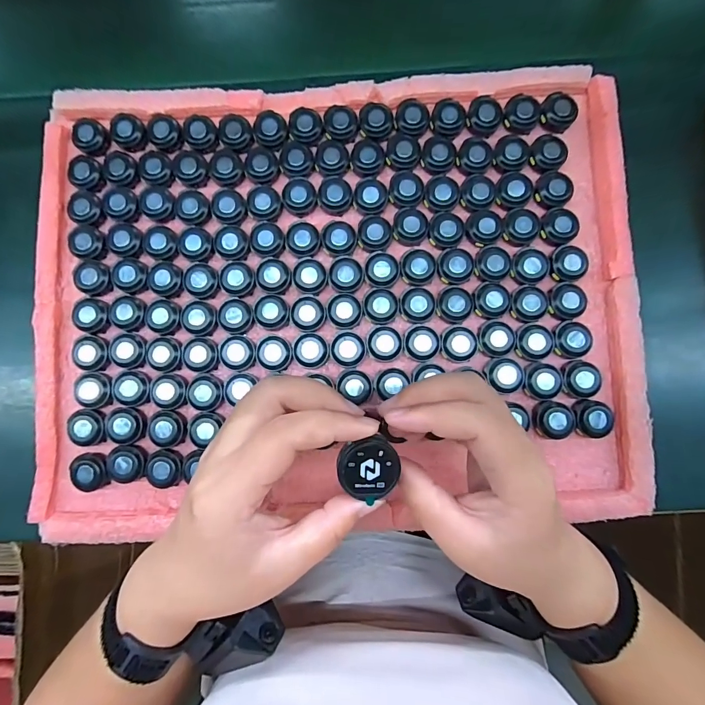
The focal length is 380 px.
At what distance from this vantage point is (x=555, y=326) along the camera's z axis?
312mm

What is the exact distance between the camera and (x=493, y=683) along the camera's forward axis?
0.218m

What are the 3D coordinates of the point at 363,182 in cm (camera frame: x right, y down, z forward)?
(1.0, -14.5, 32.3)

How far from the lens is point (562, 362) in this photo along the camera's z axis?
315mm

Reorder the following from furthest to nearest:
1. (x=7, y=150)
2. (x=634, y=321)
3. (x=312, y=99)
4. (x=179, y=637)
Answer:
(x=7, y=150) > (x=312, y=99) > (x=634, y=321) > (x=179, y=637)

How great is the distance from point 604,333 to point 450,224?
0.156m

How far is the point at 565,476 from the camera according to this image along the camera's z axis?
305 millimetres

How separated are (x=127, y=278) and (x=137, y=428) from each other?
0.411ft

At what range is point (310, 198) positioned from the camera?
12.63 inches

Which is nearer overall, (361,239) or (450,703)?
(450,703)

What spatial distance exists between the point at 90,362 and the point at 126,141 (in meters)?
0.196

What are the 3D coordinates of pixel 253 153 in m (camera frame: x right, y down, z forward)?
(-0.085, -0.169, 0.324)

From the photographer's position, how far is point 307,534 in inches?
6.90

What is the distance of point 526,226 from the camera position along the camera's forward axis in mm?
313

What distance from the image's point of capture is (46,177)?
0.327 m

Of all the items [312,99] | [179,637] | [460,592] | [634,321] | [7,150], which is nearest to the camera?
[179,637]

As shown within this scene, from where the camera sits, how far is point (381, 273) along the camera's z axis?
312mm

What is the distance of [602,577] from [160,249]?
39.0cm

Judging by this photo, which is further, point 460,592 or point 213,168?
point 213,168

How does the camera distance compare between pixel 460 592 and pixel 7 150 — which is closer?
pixel 460 592

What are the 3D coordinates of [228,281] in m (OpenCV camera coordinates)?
(-0.103, -0.059, 0.316)

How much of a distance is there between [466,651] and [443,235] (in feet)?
0.969

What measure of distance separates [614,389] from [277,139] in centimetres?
35.1
